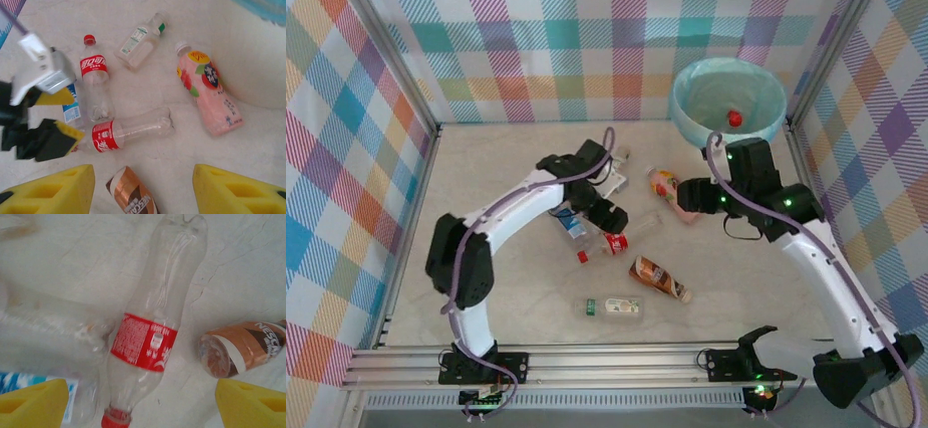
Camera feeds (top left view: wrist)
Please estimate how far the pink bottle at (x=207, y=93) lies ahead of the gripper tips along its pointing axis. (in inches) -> Estimated 9.0in.
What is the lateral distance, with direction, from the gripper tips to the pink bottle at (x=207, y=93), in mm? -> Maybe 118mm to the right.
